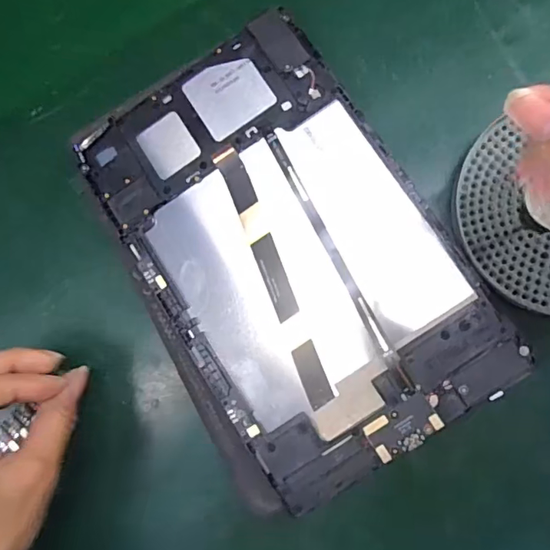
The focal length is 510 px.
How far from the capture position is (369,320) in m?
0.266

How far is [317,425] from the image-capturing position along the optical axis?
267 mm

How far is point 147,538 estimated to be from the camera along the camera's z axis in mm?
304

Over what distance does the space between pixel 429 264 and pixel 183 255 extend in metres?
0.138

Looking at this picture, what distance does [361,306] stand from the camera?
0.269 metres

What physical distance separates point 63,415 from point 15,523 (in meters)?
0.050

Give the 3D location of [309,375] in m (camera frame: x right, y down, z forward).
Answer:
(0.018, 0.053, 0.272)

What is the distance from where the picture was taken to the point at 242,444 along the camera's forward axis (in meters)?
0.274

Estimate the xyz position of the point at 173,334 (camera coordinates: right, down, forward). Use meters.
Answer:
(-0.057, 0.033, 0.288)

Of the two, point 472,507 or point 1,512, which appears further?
point 472,507

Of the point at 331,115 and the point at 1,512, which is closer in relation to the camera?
the point at 1,512

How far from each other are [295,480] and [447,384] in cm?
9.3

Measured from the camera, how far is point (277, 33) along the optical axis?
0.285 metres

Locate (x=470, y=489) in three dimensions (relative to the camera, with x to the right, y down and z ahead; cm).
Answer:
(10.4, 11.4, 27.0)

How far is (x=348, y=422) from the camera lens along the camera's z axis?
0.266 m

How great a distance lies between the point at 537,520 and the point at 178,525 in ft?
0.639

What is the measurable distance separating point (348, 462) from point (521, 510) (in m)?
0.094

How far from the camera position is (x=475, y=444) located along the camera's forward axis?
0.270 metres

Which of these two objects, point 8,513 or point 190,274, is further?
point 190,274

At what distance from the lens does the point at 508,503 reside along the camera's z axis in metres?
0.265
